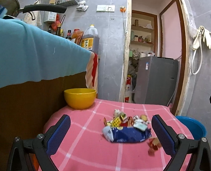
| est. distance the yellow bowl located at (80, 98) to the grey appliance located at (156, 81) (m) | 1.121 |
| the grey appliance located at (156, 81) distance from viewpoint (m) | 1.142 |
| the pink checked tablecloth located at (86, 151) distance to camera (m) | 0.170 |
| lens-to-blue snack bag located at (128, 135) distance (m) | 0.206 |
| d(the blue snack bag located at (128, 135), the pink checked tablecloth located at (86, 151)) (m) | 0.107 |
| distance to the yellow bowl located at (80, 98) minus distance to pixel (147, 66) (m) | -0.862 |
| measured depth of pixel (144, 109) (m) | 0.409 |
